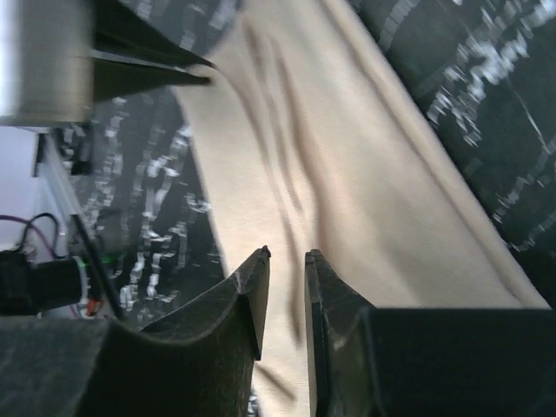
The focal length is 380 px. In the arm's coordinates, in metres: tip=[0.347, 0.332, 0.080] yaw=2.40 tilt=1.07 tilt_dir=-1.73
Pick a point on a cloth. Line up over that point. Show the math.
Cloth: pixel (329, 175)
Spot straight below the gripper: (368, 242)
Gap right in the image ≈ -0.023 m
Gap up in the image ≈ 0.034 m
Image right, in the arm's axes = (cos(yaw), sin(yaw)) = (cos(2.40), sin(2.40)) = (-0.737, 0.675)
Image up, in the arm's axes = (-sin(yaw), cos(yaw)) = (-0.675, -0.737)
Move = gap right · image right + gap up · image up = -0.023 · (-0.737, 0.675) + 0.034 · (-0.675, -0.737) = (-0.006, -0.041) m
Goal = tip + move = (0.347, 0.332) + (-0.006, -0.041) = (0.341, 0.291) m
Length of the move = √((-0.006)² + (-0.041)²) = 0.041 m
Already lined up (within 0.02 m)? 0.041 ≥ 0.02, so no
